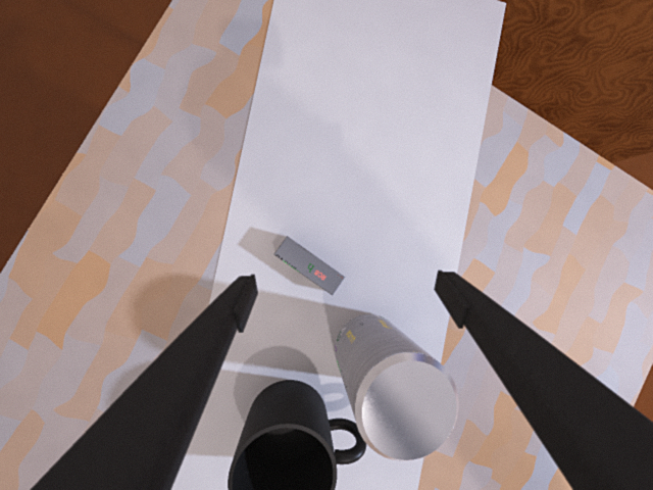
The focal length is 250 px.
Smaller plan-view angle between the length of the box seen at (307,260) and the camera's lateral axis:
35 degrees
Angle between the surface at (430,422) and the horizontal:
0 degrees
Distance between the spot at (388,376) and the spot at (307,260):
12.5 centimetres
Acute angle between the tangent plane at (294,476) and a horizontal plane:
89 degrees
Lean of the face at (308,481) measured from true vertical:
1 degree
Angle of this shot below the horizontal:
84 degrees
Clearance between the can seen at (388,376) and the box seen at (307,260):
3.7 centimetres
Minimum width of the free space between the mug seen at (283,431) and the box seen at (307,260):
9.9 centimetres
